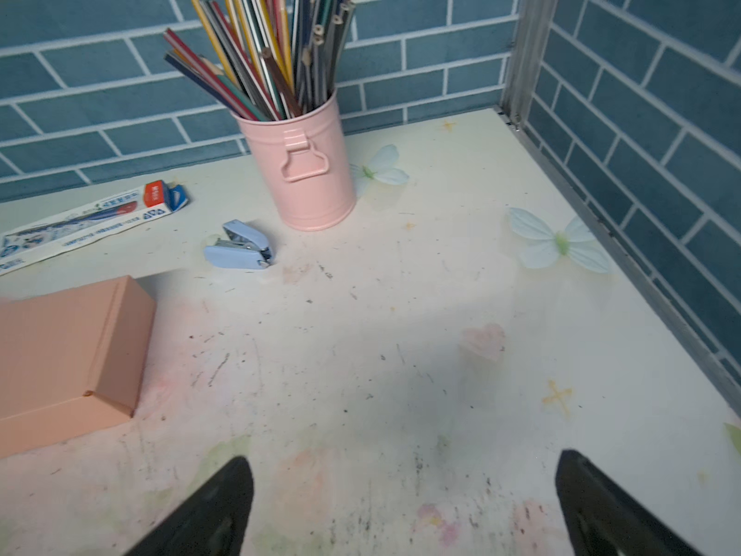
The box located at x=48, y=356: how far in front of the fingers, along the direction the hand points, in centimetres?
13.5 centimetres
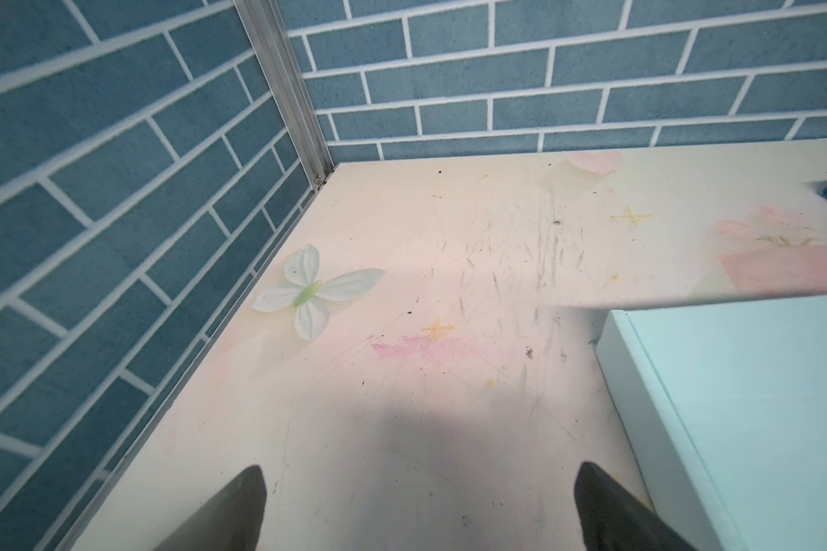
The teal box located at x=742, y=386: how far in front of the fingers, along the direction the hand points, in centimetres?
4.3 centimetres
